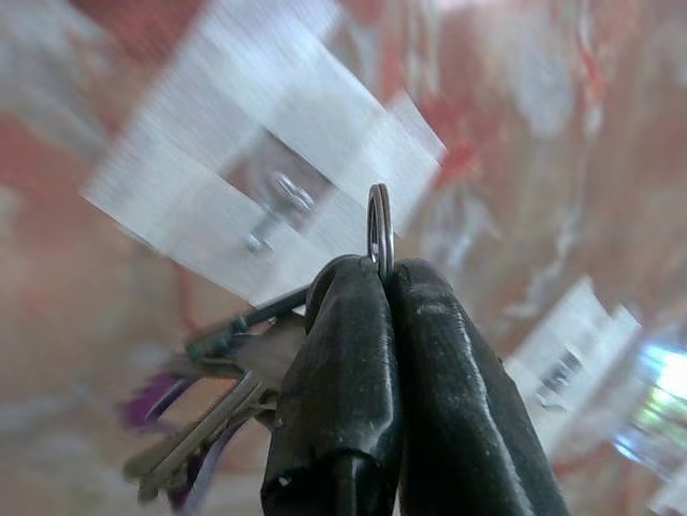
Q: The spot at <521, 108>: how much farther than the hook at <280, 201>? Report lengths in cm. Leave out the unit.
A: 2.5
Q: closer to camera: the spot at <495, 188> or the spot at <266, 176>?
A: spot at <266, 176>
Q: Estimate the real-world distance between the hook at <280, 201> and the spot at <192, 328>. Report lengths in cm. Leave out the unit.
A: 5.9
